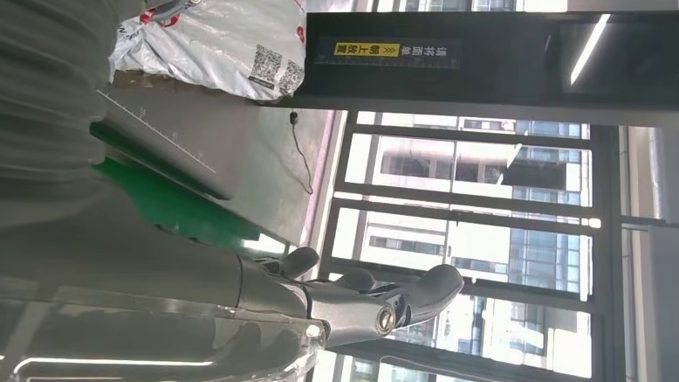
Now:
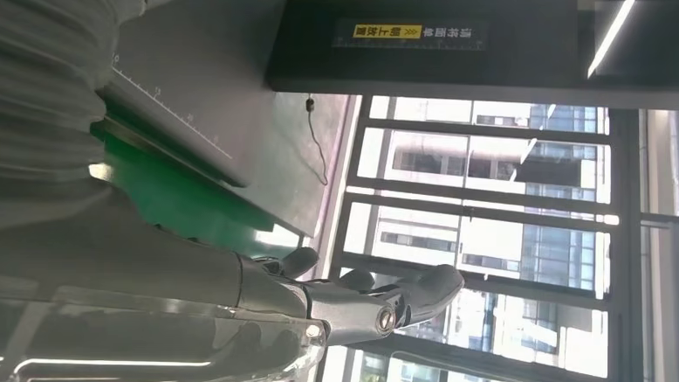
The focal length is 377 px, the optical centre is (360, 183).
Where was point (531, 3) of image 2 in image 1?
[503, 23]
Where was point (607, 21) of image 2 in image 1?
[579, 42]
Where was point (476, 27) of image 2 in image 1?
[451, 46]
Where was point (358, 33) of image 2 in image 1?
[339, 51]
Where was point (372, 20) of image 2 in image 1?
[352, 38]
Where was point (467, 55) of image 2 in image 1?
[443, 73]
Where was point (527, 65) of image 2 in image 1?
[499, 83]
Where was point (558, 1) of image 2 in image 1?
[528, 23]
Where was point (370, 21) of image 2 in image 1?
[350, 39]
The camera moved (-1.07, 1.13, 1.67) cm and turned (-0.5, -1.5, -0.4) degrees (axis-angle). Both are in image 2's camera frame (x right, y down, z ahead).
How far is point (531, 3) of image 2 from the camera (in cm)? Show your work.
Same point in image 1: (503, 23)
Lens distortion: small
With the camera's turn undone = (503, 23) rotated by (0.5, 1.5, 0.4) degrees = (516, 18)
Disparity in x = 516 - 531 = -15 px
Pixels from centre = 516 - 360 = 156 px
Depth = (focal length * move right - pixels from centre * move ahead) / disparity = (377 * (-1.07) - 156 * 1.67) / (-15) = (-403.39 - 260.52) / (-15) = -663.91 / (-15) = 44.3 cm
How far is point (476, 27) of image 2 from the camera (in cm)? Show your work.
Same point in image 1: (451, 46)
Lens distortion: small
With the camera's turn undone = (451, 46) rotated by (0.5, 1.5, 0.4) degrees = (463, 42)
Disparity in y = 42 - 27 = 15 px
Pixels from centre = 42 - 183 = -141 px
Depth = (focal length * move down - pixels from centre * move ahead) / disparity = (377 * 1.13 - (-141) * 1.67) / 15 = (426.01 - (-235.47)) / 15 = 661.48 / 15 = 44.1 cm
